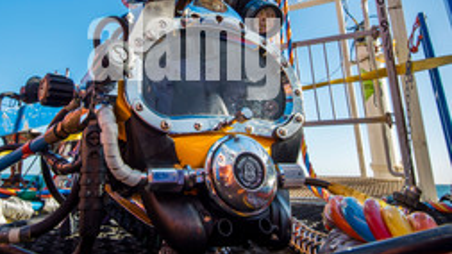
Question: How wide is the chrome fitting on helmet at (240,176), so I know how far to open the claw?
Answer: 0.115 metres or so.

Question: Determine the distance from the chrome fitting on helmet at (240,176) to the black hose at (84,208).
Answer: approx 0.210 metres

